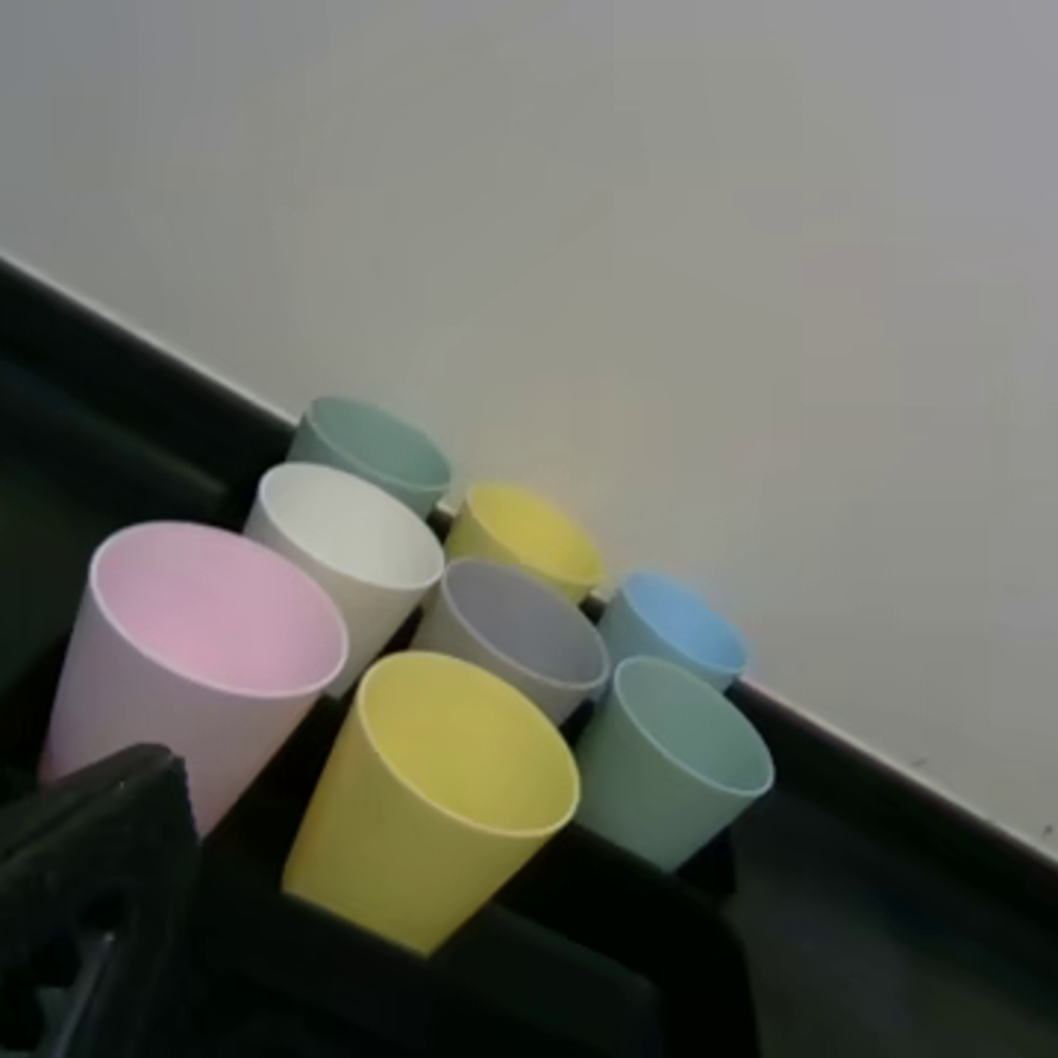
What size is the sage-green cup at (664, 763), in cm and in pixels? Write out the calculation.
Actual span ≈ 6.7 cm
Opposite edges: (590, 724), (745, 807)
Apparent span = √((745 - 590)² + (807 - 724)²) = 176 px
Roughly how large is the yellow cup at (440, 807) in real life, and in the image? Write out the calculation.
Actual span ≈ 8.7 cm
Opposite edges: (385, 937), (496, 678)
Apparent span = √((496 - 385)² + (937 - 678)²) = 282 px
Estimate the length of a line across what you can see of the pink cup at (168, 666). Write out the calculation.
Actual span ≈ 6.3 cm
Opposite edges: (76, 636), (304, 712)
Apparent span = √((304 - 76)² + (712 - 636)²) = 240 px
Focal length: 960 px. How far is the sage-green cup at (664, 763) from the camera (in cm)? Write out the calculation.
Distance = focal length × actual span / apparent span = 960 × 6.7 / 176 = 36.5 cm
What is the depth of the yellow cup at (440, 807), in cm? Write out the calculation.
Distance = focal length × actual span / apparent span = 960 × 8.7 / 282 = 29.6 cm
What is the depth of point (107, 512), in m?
0.43
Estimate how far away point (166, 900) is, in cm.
9.3
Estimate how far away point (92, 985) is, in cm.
8.3
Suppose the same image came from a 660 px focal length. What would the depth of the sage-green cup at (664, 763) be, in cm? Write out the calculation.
Distance = focal length × actual span / apparent span = 660 × 6.7 / 176 = 25.1 cm
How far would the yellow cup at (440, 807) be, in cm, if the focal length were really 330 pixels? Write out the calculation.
Distance = focal length × actual span / apparent span = 330 × 8.7 / 282 = 10.2 cm
